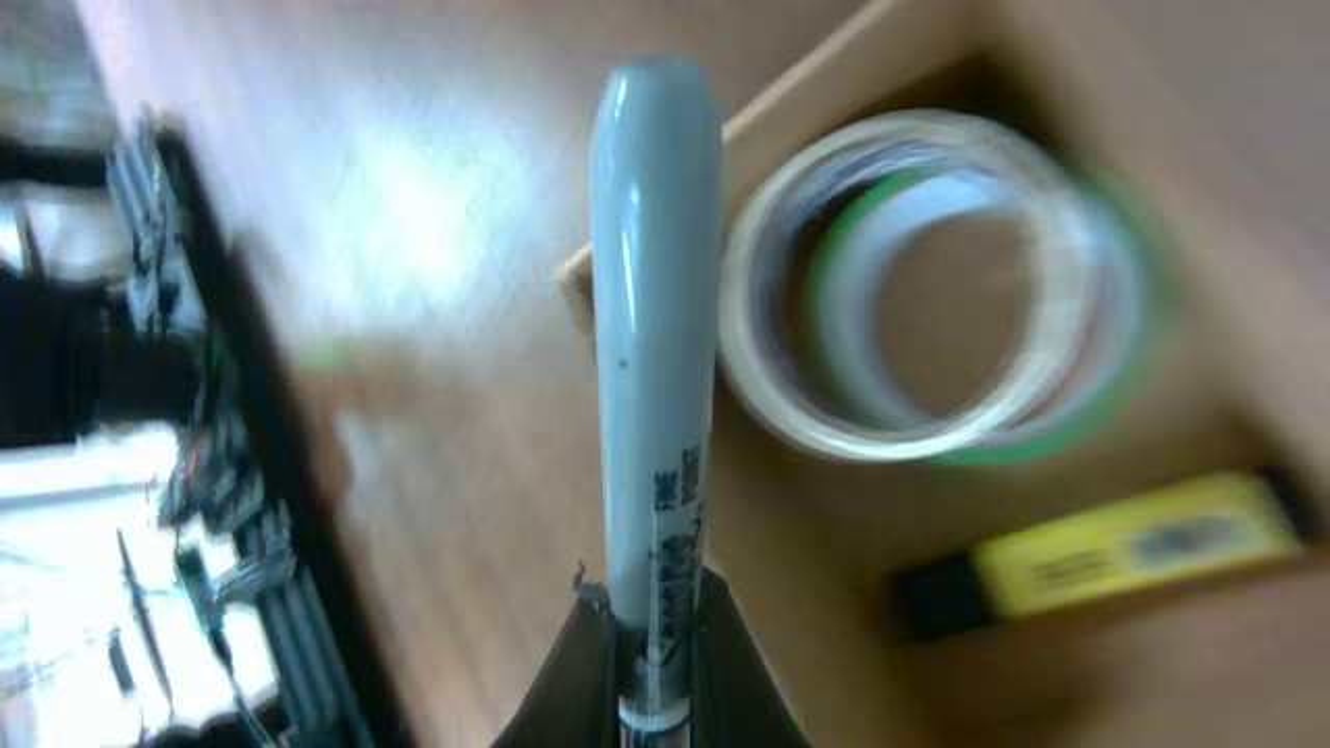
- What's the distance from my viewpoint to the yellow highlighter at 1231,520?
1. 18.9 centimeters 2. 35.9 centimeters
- 1. 18.9 centimeters
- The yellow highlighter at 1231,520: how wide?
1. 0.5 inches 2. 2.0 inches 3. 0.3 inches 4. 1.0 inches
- 4. 1.0 inches
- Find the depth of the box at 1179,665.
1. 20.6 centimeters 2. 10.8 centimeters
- 1. 20.6 centimeters
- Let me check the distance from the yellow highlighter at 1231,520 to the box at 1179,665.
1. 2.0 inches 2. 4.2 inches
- 1. 2.0 inches
